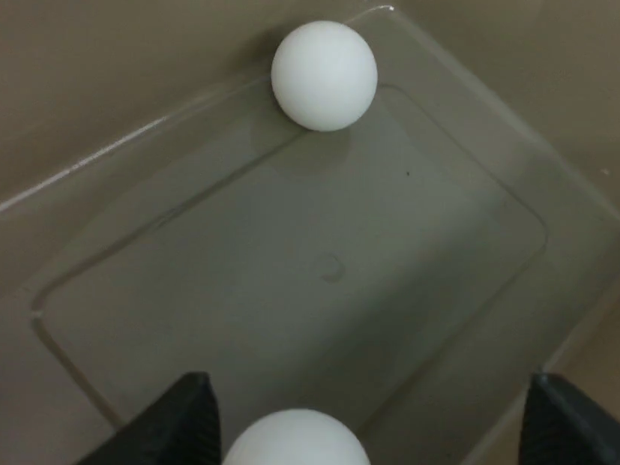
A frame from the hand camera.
How far is point 361,184 located from point 345,62? [mm] -> 45 millimeters
How far is point 528,122 located from point 561,115? [mm] -> 16 millimeters
How far is point 567,124 located from point 154,337? [mm] -> 192 millimeters
In this picture, how far from the camera is point 154,337? [mm] -> 208 millimeters
